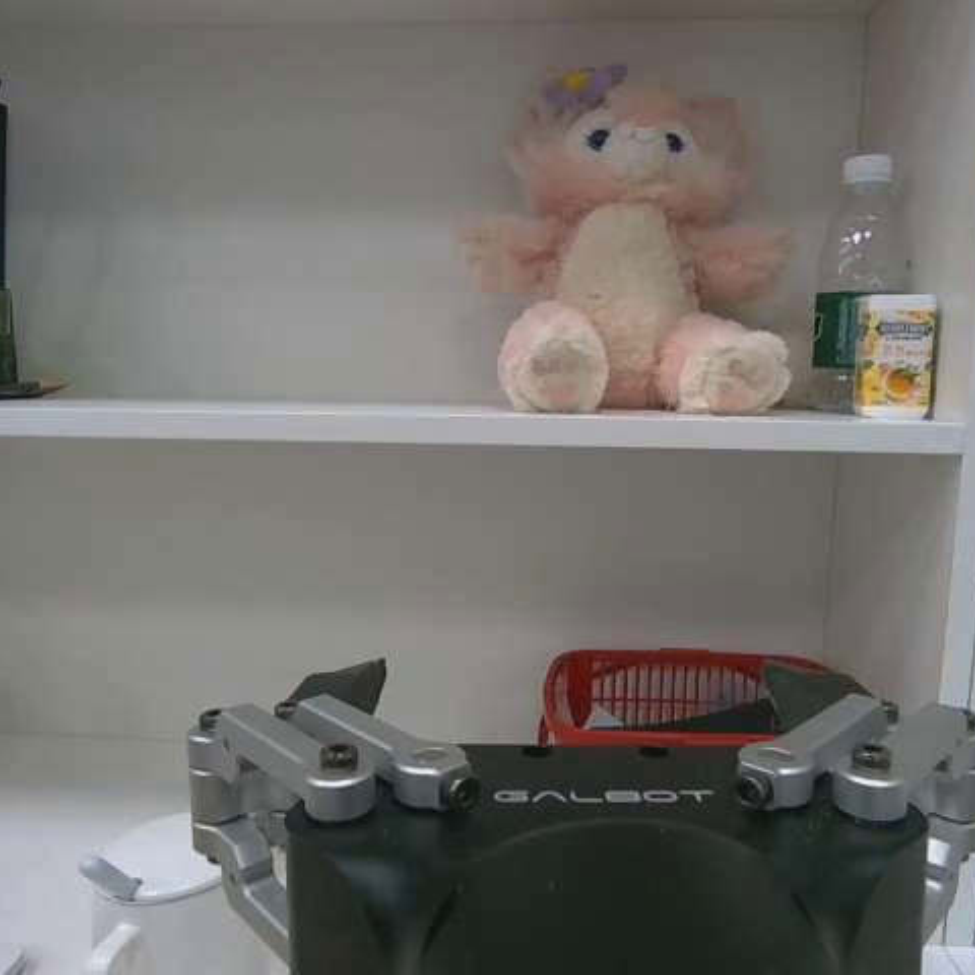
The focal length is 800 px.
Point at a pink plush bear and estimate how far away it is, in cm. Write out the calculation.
Position in the image: (630, 171)
Endpoints: (468, 246), (780, 236)
Span in the image = √((780 - 468)² + (246 - 236)²) = 312 px
Physical span ≈ 23.4 cm
Depth = focal length · physical span / span in the image = 800 · 23.4 / 312 = 60.0 cm
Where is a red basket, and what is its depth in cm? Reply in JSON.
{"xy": [638, 685], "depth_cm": 74.3}
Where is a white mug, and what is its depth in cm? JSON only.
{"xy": [165, 919], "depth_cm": 41.9}
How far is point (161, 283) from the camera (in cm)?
72.4
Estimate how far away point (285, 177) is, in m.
0.70
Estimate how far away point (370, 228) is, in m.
0.70
